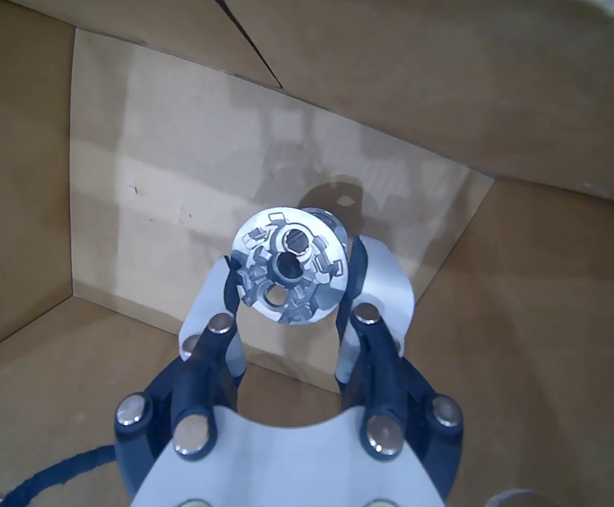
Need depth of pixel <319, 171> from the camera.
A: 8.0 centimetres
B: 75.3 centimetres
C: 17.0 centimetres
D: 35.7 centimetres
C
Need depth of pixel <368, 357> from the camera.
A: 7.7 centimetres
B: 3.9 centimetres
A
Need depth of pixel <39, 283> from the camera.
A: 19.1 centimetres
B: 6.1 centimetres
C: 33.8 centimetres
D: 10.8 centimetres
A
